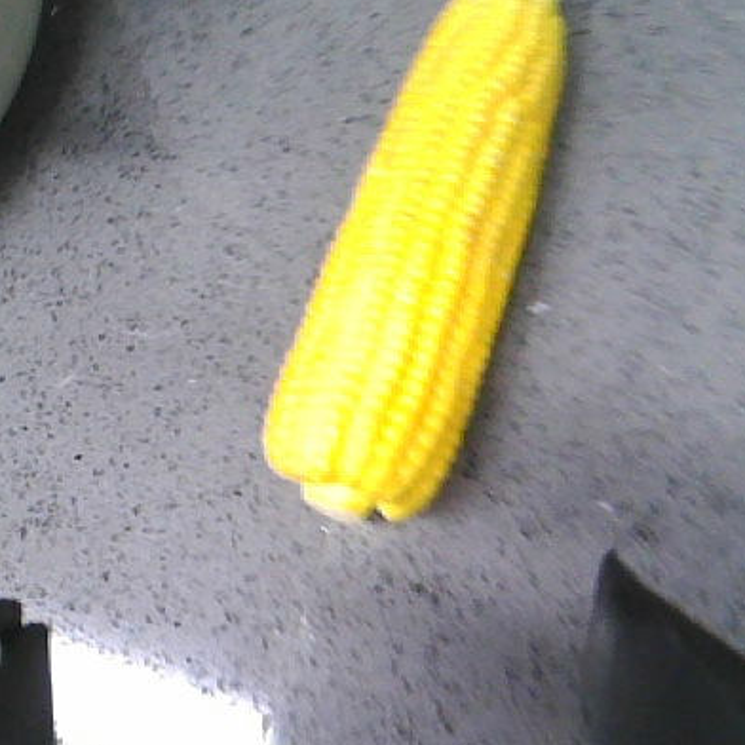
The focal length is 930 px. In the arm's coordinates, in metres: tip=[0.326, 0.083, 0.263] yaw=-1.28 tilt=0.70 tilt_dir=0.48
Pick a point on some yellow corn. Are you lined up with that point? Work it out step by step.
Yellow corn: pixel (369, 411)
Where the gripper would land, going straight down: (404, 690)
Gap right in the picture: about -0.002 m
Gap up in the picture: about 0.066 m
Picture right, in the arm's axes = (cos(yaw), sin(yaw)) = (cos(-1.28), sin(-1.28)) = (0.287, -0.958)
Picture up, in the arm's axes = (-sin(yaw), cos(yaw)) = (0.958, 0.287)
Move = gap right * picture right + gap up * picture up = -0.002 * (0.287, -0.958) + 0.066 * (0.958, 0.287) = (0.063, 0.021) m
New position = tip + move = (0.326, 0.083) + (0.063, 0.021) = (0.389, 0.104) m
Distance to move = sqrt(0.063^2 + 0.021^2) = 0.066 m
Lined up (within 0.02 m)? 0.066 >= 0.02, so no
